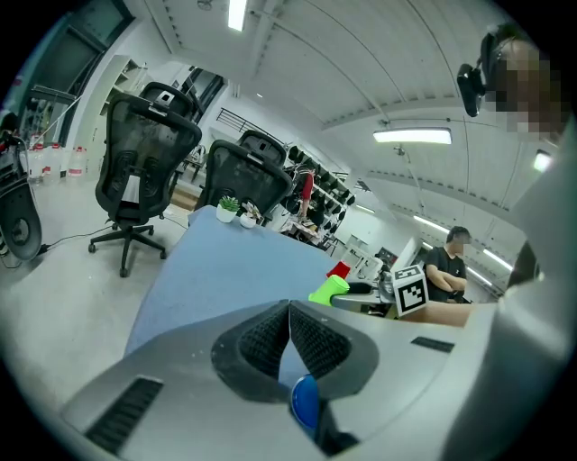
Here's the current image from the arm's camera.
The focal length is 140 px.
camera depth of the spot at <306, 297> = 0.30 metres
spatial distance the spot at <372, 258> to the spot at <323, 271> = 3.38 metres
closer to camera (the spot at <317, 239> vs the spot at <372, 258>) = The spot at <317, 239>
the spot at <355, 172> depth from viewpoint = 3.46 metres
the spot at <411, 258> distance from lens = 3.81 metres
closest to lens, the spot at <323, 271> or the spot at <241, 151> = The spot at <323, 271>
